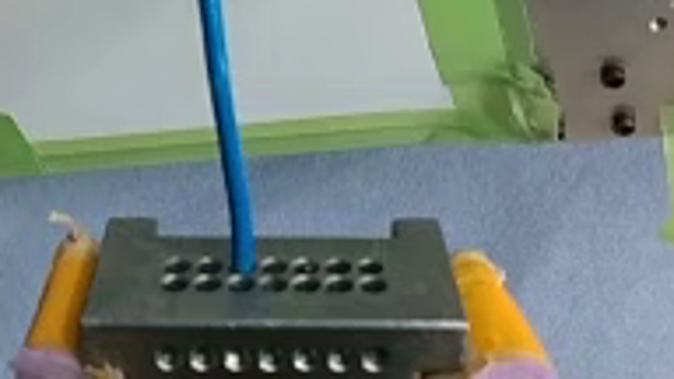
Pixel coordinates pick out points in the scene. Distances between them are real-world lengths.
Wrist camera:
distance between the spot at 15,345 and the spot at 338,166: 25.1 centimeters
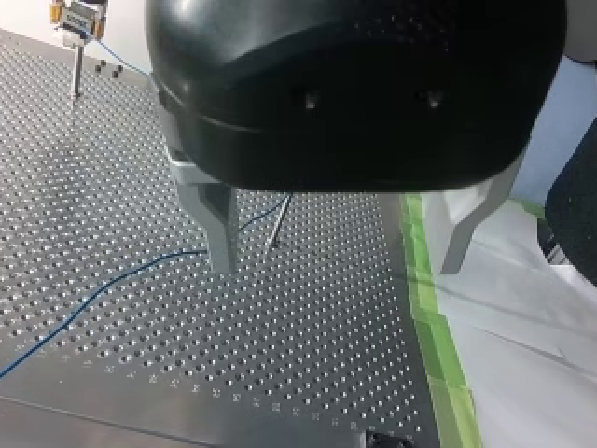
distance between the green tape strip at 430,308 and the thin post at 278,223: 23.1 centimeters
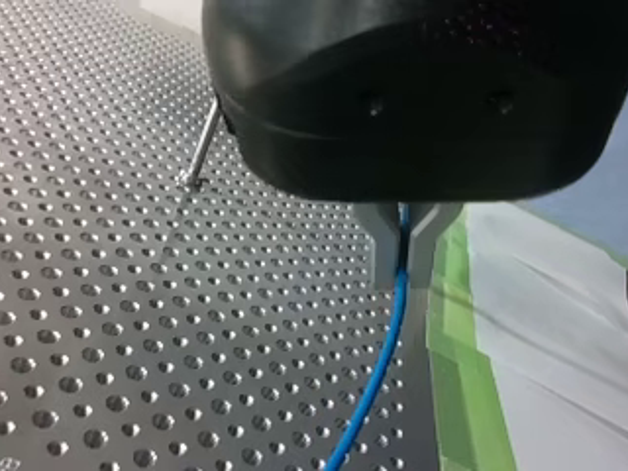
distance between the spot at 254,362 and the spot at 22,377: 10.6 centimeters
